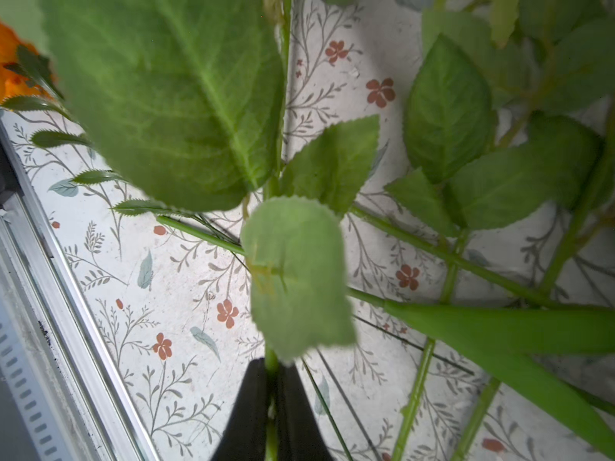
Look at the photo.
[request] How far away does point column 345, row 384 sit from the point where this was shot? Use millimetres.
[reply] I'd say 177mm.
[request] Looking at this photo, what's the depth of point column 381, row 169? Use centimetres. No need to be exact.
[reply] Roughly 16cm.
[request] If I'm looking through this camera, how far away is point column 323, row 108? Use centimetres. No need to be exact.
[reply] Roughly 16cm from the viewpoint.
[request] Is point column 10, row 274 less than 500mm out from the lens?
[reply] Yes
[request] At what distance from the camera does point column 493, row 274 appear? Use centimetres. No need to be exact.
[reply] Estimated at 16cm.
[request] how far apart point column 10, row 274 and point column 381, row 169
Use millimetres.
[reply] Best guess: 332mm.
